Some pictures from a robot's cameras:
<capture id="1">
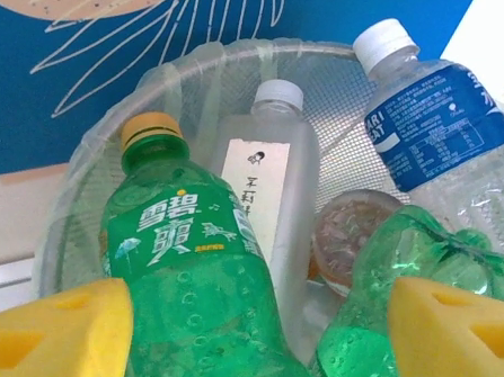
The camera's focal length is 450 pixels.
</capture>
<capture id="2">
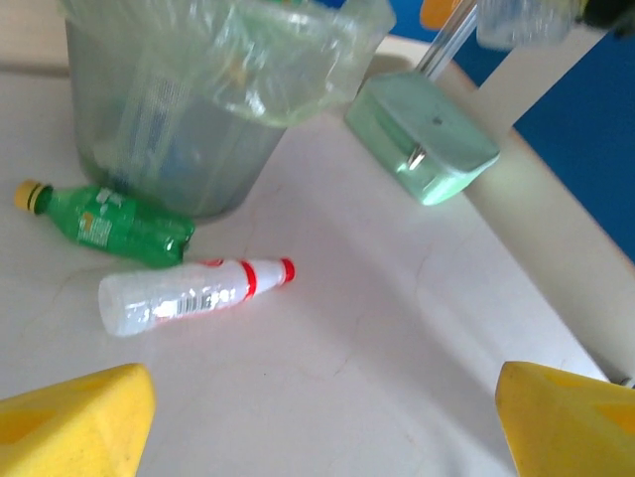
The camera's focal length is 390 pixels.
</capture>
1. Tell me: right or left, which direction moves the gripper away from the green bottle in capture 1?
left
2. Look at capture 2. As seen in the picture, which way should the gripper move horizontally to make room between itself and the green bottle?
right
